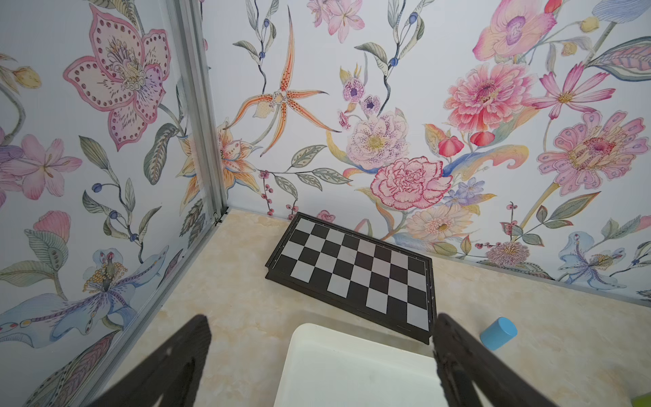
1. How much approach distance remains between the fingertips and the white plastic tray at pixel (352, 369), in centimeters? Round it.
Roughly 14 centimeters.
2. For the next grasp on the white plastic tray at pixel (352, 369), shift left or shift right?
Right.
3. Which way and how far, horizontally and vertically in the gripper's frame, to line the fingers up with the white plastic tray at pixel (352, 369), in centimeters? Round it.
Right by 5 centimeters, down by 29 centimeters.
